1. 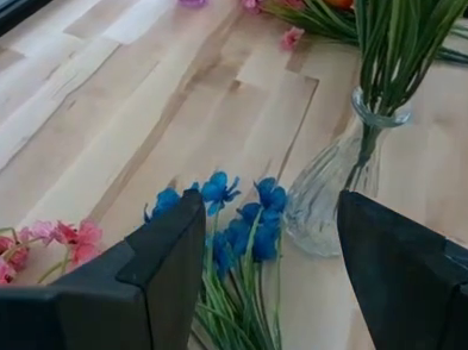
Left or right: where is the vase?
right
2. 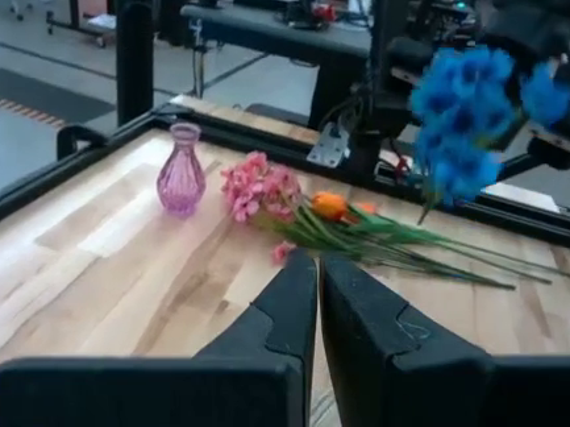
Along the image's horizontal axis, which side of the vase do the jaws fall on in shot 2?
right
